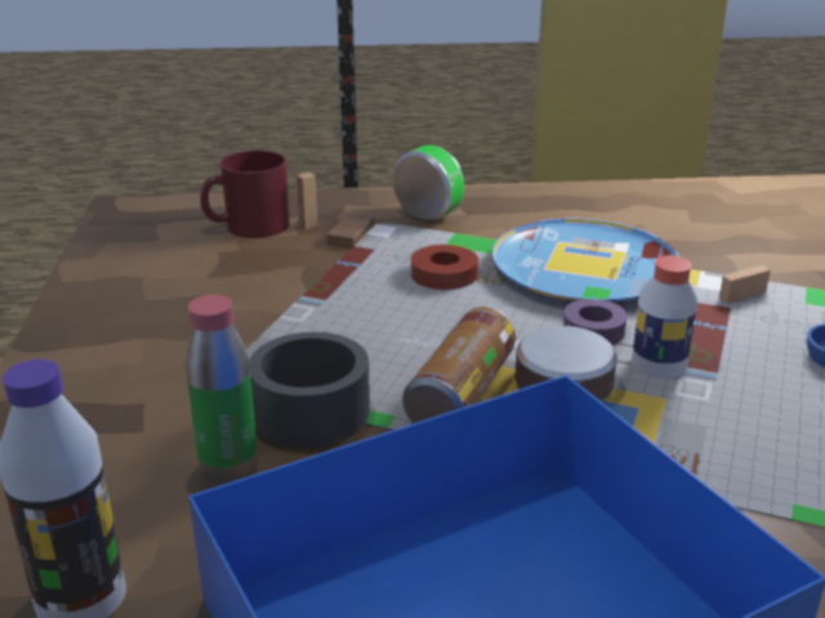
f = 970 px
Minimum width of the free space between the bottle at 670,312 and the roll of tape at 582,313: 2.2 cm
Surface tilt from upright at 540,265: 90 degrees
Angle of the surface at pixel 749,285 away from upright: 0 degrees
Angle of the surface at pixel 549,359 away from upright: 90 degrees
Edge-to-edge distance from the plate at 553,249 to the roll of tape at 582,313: 0.4 cm
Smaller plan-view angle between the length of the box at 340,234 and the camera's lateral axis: 71 degrees
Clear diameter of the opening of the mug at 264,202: 7.0 cm
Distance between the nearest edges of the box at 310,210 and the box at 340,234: 3.0 cm
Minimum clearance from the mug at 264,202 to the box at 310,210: 1.1 cm
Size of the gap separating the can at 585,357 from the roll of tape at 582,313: 2.7 cm
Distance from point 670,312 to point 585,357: 8.1 cm
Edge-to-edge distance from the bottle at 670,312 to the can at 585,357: 2.8 cm
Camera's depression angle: 29 degrees
